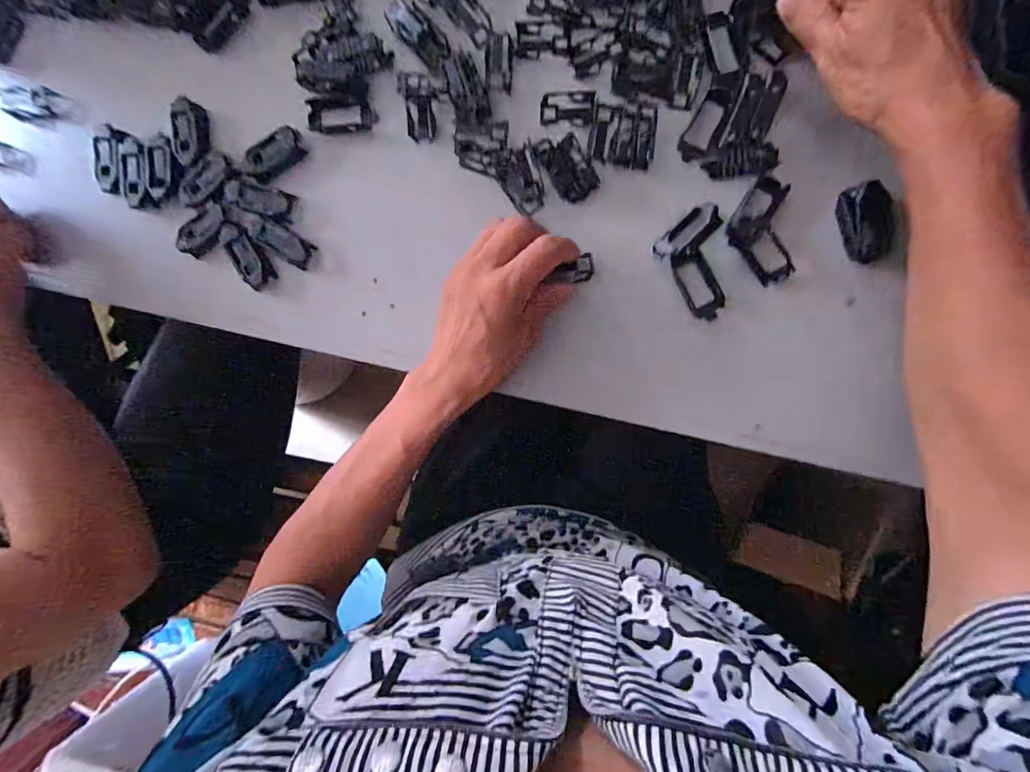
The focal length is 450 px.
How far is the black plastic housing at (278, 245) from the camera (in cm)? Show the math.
Endpoints: (247, 218), (315, 253)
Actual size ≈ 5.8 cm
Size in the image = √((315 − 247)² + (253 − 218)²) = 76 px
Distance from the camera = focal length × actual size ÷ size in the image = 450 × 5.8 ÷ 76 = 34.3 cm
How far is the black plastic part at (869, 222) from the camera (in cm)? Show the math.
Endpoints: (864, 181), (864, 265)
Actual size ≈ 5.7 cm
Size in the image = 265 − 181 = 84 px
Distance from the camera = focal length × actual size ÷ size in the image = 450 × 5.7 ÷ 84 = 30.5 cm
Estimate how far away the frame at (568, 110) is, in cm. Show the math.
Endpoints: (539, 109), (595, 107)
Actual size ≈ 4.0 cm
Size in the image = √((595 − 539)² + (109 − 107)²) = 56 px
Distance from the camera = focal length × actual size ÷ size in the image = 450 × 4.0 ÷ 56 = 32.1 cm
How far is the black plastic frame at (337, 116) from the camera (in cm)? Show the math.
Endpoints: (307, 117), (376, 115)
Actual size ≈ 5.2 cm
Size in the image = √((376 − 307)² + (117 − 115)²) = 69 px
Distance from the camera = focal length × actual size ÷ size in the image = 450 × 5.2 ÷ 69 = 33.9 cm
